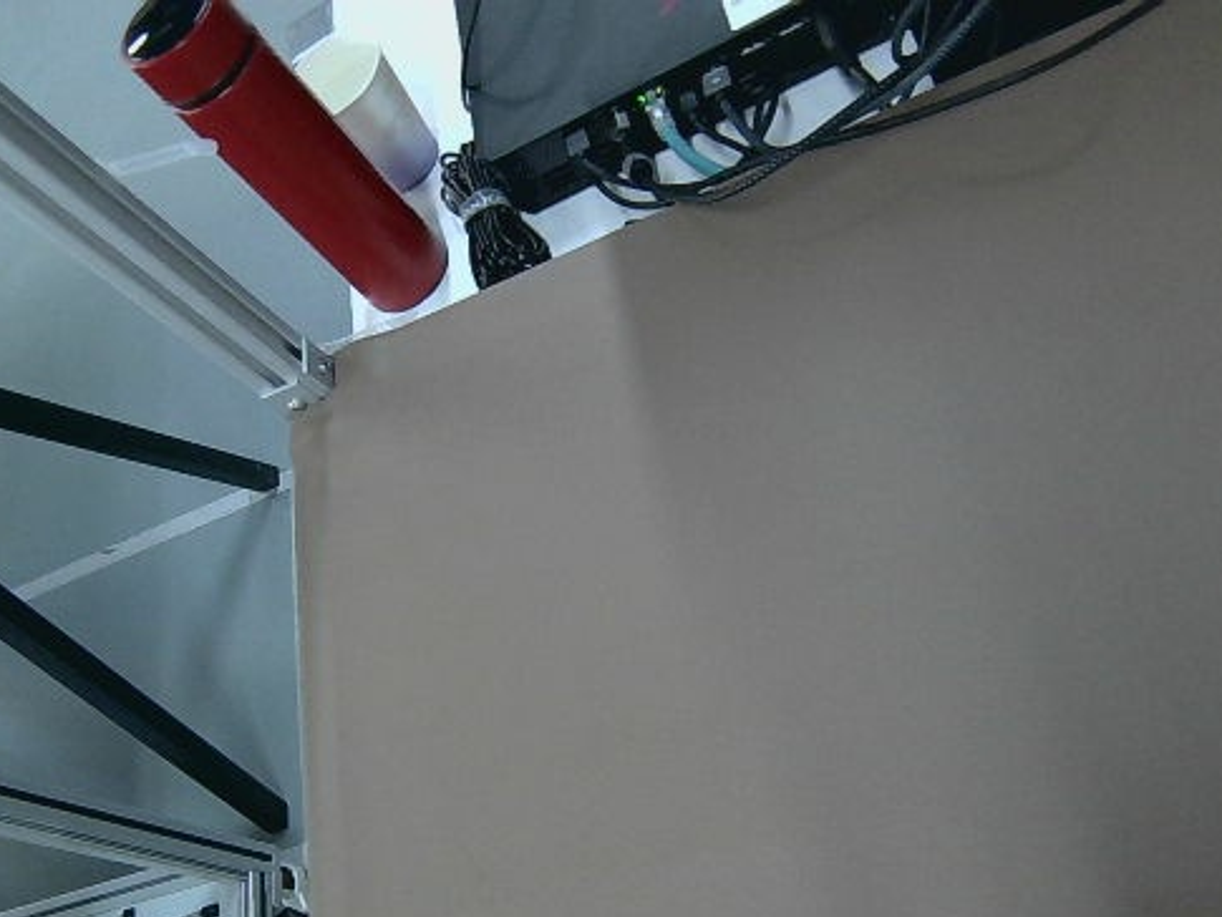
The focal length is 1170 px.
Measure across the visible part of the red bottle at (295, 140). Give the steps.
True span ≈ 5.9 cm
Edge pixels: (251, 186), (325, 110)
Span in the image = √((325 - 251)² + (186 - 110)²) = 106 px
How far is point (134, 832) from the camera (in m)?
1.341
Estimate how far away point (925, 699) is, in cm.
47.8
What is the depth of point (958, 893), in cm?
44.3
